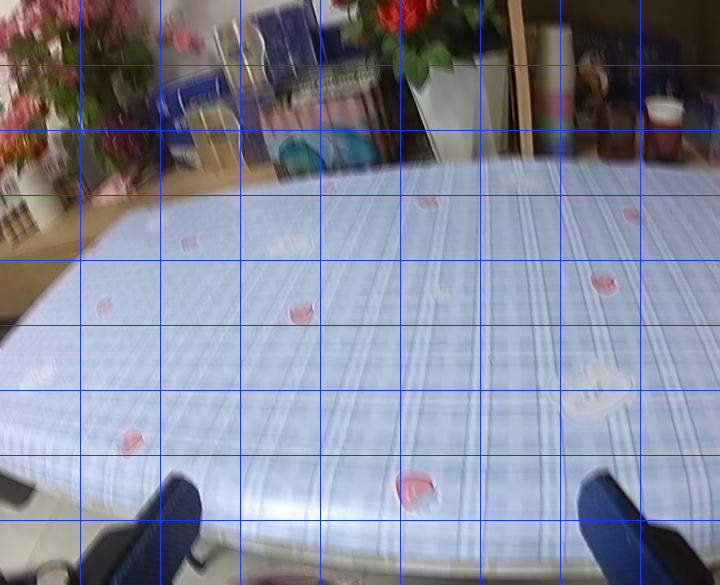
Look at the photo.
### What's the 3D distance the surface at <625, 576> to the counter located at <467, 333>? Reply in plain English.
approx 0.322 metres

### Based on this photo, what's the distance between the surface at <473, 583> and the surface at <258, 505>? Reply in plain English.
Straight line: 0.512 metres.

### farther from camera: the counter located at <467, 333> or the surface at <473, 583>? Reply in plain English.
That's the surface at <473, 583>.

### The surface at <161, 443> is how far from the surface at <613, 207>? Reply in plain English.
0.560 metres

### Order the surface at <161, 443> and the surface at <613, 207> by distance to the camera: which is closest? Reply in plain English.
The surface at <161, 443>, I think.

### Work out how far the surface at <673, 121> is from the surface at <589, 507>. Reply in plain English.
Looks like 0.734 metres.

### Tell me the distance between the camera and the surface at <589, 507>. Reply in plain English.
I'd estimate 0.097 metres.

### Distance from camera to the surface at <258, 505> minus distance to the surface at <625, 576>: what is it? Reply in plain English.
Roughly 0.228 metres farther from the camera.

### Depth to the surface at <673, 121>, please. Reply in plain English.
I'd estimate 0.591 metres.

